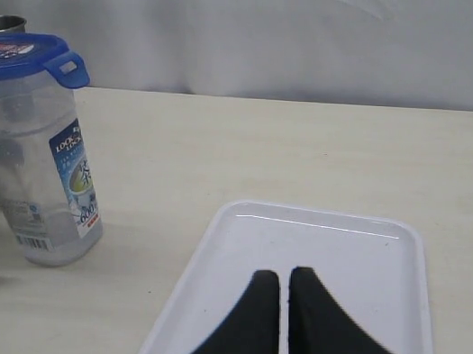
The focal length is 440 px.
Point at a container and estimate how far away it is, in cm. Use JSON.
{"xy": [33, 160], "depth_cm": 31.9}
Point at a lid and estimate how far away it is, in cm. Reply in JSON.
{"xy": [12, 55], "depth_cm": 28.6}
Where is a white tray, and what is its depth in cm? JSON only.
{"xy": [366, 259], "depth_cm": 40.3}
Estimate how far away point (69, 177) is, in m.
0.34
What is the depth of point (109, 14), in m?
0.68
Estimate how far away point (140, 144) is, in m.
0.58
